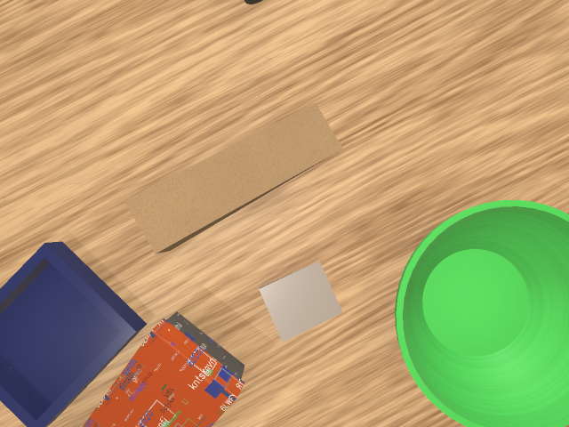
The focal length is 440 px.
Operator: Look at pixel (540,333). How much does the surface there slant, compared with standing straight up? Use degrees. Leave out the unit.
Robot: 39
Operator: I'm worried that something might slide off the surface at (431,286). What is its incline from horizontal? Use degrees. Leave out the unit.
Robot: 0
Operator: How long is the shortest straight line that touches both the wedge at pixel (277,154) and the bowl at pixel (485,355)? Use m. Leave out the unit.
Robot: 0.09
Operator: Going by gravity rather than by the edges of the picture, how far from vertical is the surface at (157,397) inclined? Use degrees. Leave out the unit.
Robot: 68
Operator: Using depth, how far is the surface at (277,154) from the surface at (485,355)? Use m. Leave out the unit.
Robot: 0.22
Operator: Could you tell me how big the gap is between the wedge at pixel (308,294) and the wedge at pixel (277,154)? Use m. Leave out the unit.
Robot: 0.06
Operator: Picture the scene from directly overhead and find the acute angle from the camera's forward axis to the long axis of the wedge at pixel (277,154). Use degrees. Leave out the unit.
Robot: 57
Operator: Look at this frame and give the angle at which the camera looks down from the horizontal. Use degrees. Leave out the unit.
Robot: 88
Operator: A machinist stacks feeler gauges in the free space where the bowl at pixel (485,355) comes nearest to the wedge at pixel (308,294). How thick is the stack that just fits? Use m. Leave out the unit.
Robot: 0.05
